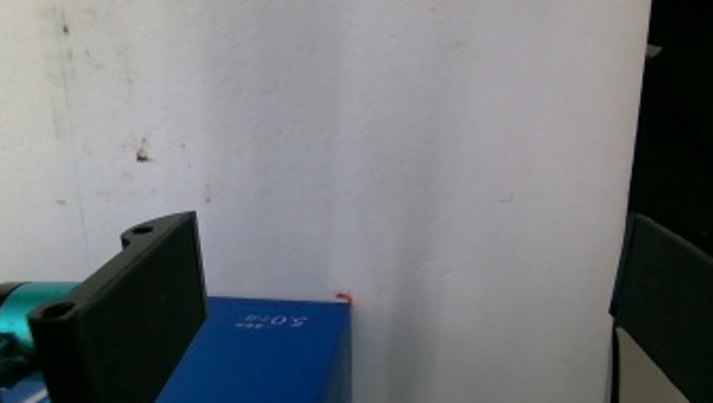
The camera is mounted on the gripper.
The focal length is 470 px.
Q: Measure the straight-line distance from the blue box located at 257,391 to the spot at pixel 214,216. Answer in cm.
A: Close to 11.4 cm.
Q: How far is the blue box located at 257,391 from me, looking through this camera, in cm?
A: Approximately 17.4 cm.
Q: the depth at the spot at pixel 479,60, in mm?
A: The camera is 231 mm from the spot at pixel 479,60.
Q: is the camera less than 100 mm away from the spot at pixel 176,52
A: nope
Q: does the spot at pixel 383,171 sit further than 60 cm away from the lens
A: nope
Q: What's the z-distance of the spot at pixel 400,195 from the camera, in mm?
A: Roughly 246 mm.
